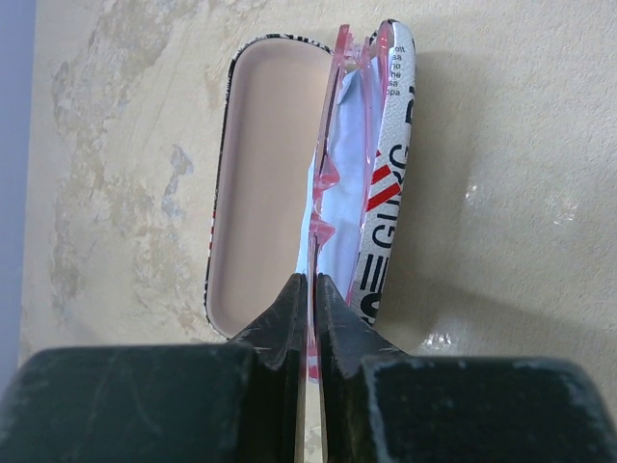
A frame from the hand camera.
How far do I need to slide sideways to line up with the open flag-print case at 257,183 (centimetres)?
left by 3.0 cm
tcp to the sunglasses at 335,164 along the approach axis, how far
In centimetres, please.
4.0 cm
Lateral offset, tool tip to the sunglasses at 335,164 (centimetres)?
right by 0.9 cm
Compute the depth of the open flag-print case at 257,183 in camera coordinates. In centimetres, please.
20.4 cm
